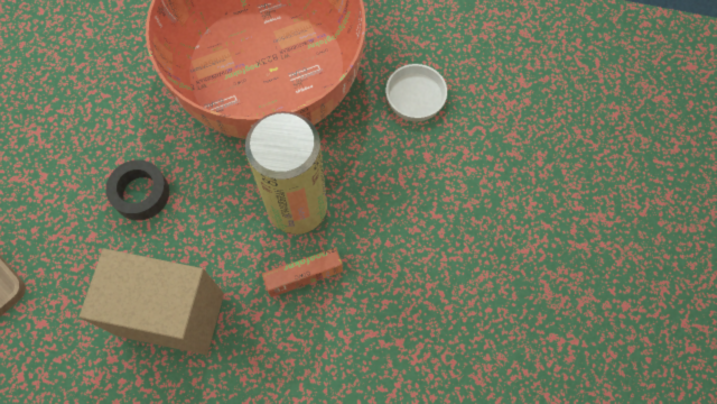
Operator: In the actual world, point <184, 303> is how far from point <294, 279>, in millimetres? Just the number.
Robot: 99
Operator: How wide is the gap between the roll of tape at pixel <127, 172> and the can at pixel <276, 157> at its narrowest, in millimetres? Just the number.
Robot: 89
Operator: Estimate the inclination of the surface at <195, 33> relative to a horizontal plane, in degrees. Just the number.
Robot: 56
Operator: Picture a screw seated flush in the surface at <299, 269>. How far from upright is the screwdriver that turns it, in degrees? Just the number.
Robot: 0
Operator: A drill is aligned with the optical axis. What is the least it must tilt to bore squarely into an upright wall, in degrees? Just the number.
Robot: 69
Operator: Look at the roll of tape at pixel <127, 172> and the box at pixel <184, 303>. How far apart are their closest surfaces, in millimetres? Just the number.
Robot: 50
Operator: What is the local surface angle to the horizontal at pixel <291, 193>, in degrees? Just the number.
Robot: 90
